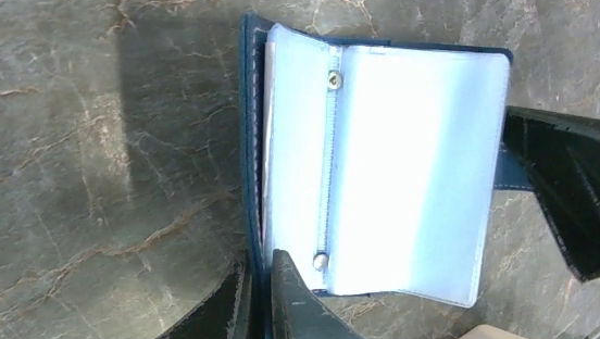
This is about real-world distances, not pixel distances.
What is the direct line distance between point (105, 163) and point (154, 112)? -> Around 0.021 meters.
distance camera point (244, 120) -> 0.111 meters.
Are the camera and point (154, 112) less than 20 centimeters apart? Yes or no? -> yes
